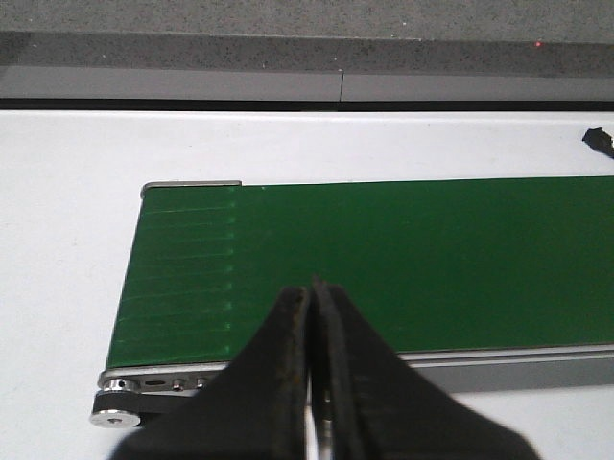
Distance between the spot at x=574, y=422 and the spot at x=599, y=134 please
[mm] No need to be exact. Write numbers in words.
three hundred thirty-six millimetres
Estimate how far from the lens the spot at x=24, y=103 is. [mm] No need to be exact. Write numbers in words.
five hundred fifty millimetres
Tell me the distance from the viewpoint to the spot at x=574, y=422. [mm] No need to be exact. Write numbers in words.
three hundred thirty-eight millimetres
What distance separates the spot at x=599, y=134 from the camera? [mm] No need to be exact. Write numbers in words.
five hundred thirty-four millimetres
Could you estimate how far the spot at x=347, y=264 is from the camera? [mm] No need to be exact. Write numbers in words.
three hundred thirty-eight millimetres
